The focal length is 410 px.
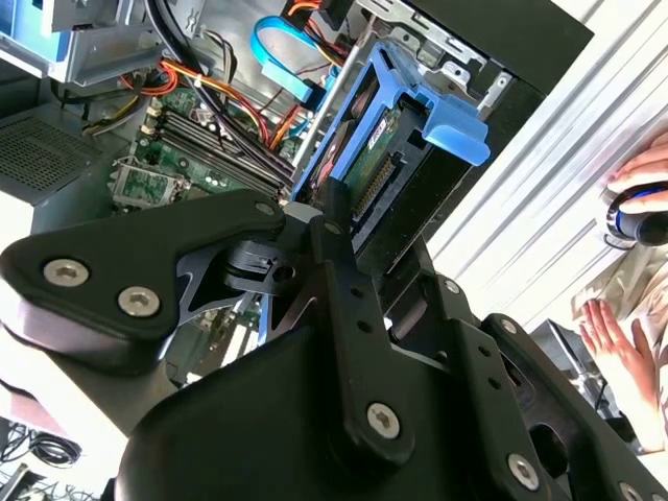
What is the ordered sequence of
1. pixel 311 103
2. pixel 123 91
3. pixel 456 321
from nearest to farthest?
pixel 456 321 → pixel 311 103 → pixel 123 91

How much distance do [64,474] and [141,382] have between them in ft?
9.327

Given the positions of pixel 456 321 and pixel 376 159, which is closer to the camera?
pixel 456 321

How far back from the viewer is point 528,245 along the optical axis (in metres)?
0.472

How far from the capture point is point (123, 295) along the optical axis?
68 millimetres

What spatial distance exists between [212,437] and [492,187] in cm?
43.2

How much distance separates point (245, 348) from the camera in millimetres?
508

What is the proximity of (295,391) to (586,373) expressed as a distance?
1770 mm

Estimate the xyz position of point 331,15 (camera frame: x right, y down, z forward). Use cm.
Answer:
(-0.1, -11.5, 20.3)

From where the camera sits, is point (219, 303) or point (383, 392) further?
point (219, 303)

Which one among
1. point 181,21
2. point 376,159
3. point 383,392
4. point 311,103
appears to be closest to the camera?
point 383,392

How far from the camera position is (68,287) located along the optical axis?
64 millimetres

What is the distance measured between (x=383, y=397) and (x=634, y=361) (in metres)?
0.779

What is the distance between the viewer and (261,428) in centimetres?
6.2

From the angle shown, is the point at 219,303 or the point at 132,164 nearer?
the point at 219,303

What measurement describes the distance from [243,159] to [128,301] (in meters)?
0.371

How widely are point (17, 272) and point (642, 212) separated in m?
0.483

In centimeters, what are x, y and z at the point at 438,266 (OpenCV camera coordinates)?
(12.7, 2.2, 49.4)

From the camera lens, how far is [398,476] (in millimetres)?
64

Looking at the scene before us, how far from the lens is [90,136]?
1.342 ft

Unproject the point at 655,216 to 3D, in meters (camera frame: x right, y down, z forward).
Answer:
(0.307, -0.030, 0.388)

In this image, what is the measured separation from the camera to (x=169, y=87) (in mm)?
362

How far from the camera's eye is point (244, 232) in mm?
98
